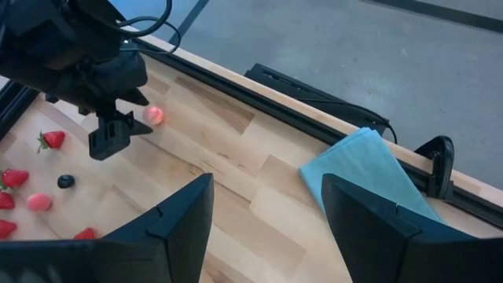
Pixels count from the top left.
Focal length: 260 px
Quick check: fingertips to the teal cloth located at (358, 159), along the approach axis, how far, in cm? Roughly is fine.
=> 21 cm.
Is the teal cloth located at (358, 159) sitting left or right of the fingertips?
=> Right.
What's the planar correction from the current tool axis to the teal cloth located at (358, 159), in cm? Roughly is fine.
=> 13 cm right, 9 cm down.
